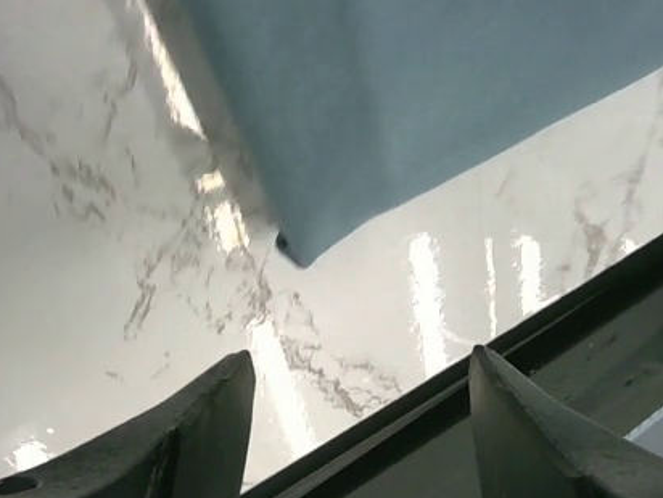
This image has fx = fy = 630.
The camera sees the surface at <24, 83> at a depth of 153 millimetres.
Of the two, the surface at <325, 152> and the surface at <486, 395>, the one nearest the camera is the surface at <486, 395>.
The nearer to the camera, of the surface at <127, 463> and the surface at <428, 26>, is the surface at <127, 463>.
